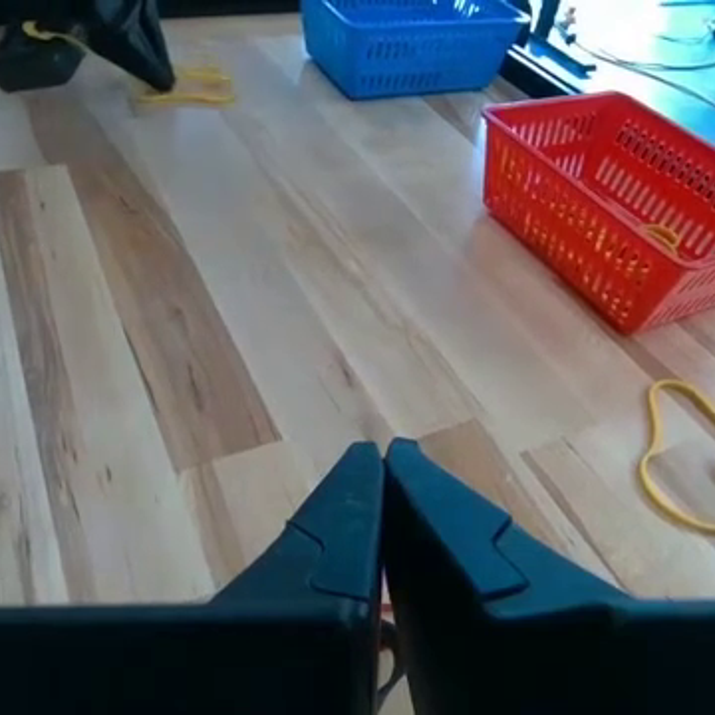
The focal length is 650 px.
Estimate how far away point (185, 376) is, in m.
0.27
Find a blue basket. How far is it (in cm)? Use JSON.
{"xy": [396, 48], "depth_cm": 45.6}
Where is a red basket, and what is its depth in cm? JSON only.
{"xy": [588, 209], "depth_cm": 31.2}
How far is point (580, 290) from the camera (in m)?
0.34
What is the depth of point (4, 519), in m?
0.22
